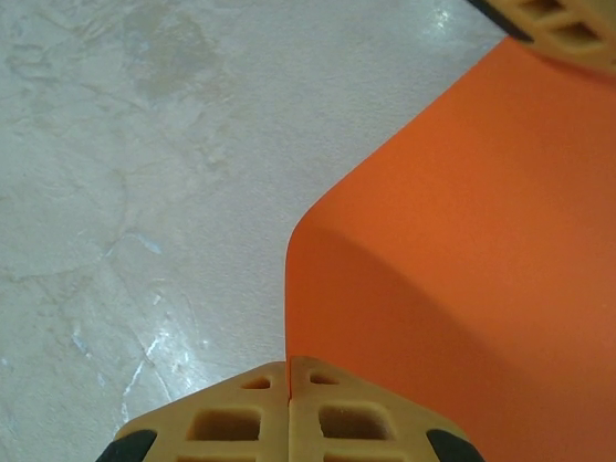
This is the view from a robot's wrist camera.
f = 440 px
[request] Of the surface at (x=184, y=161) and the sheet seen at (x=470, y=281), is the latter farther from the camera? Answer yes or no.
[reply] No
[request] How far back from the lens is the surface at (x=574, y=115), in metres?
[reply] 0.138 metres
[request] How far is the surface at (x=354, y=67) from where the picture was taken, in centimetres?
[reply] 17.4 centimetres
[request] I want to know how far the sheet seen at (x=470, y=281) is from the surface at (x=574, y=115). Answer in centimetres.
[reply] 6.2 centimetres
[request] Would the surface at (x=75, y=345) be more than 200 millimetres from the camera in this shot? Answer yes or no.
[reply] No
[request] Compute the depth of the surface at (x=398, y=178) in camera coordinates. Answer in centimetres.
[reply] 15.1 centimetres
